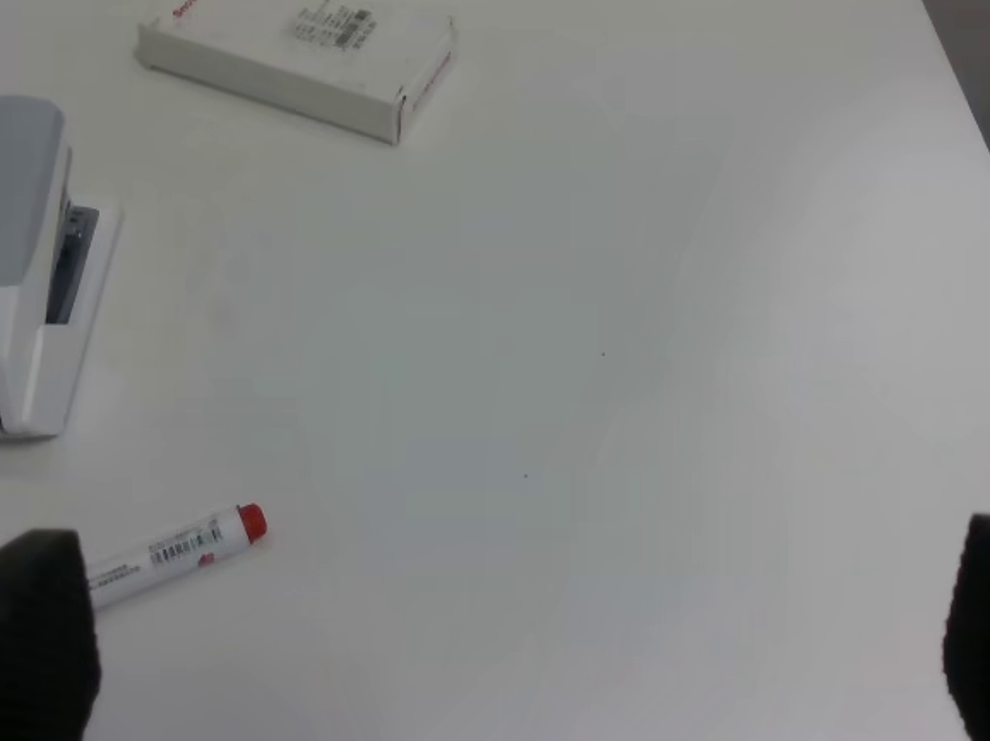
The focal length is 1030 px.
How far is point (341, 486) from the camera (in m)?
0.42
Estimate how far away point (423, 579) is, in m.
0.40
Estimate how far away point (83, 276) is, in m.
0.46
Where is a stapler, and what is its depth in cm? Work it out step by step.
Pixel: (21, 288)
Opposite edges: (44, 100), (44, 437)
Apparent size = 437 − 100 = 337 px
True size ≈ 13.8 cm
Distance = focal length × true size / apparent size = 1030 × 13.8 / 337 = 42.2 cm
